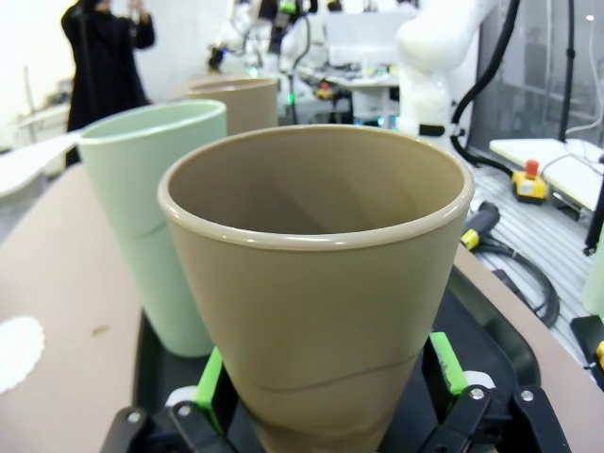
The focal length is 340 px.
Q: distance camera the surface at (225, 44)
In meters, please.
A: Looks like 1.796 m.
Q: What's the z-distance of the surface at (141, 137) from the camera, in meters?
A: 0.136 m or so.
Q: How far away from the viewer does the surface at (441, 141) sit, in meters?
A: Approximately 0.646 m.
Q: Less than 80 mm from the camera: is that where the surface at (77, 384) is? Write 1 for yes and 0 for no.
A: 0
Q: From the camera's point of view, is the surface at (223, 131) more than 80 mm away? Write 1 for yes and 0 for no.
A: 1
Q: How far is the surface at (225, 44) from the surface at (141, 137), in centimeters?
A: Best guess: 200.9 cm.
